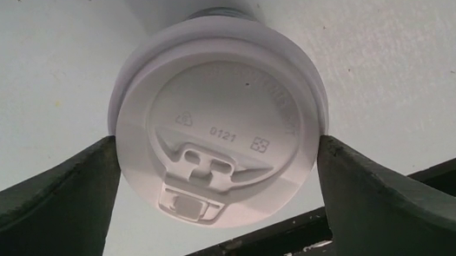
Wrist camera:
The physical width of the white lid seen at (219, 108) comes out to 8.2cm.
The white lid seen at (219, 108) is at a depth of 13.9cm.
